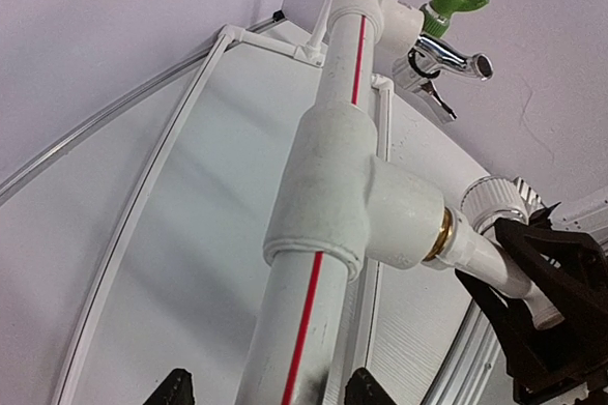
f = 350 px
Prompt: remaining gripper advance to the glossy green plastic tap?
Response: 29.7cm

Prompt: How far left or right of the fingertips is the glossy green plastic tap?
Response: right 18.3cm

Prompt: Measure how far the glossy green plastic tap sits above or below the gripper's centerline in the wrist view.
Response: up 15.2cm

